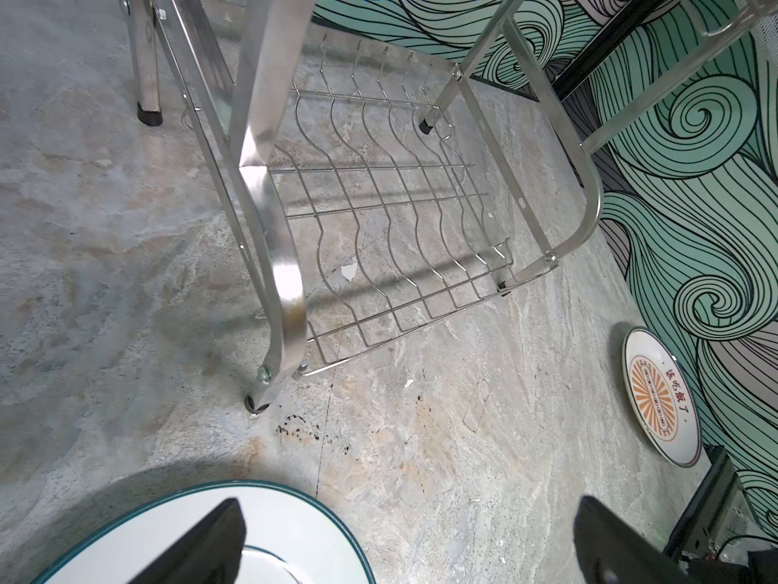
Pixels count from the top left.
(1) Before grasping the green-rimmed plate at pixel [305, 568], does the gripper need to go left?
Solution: Yes.
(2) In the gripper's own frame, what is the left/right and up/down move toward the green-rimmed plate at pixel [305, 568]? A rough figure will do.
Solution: 7 cm to the left / 15 cm down.
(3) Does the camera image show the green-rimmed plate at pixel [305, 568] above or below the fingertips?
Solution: Below.
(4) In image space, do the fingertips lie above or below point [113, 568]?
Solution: Above.
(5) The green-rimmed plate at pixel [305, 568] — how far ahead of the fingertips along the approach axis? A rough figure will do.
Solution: 7 cm.
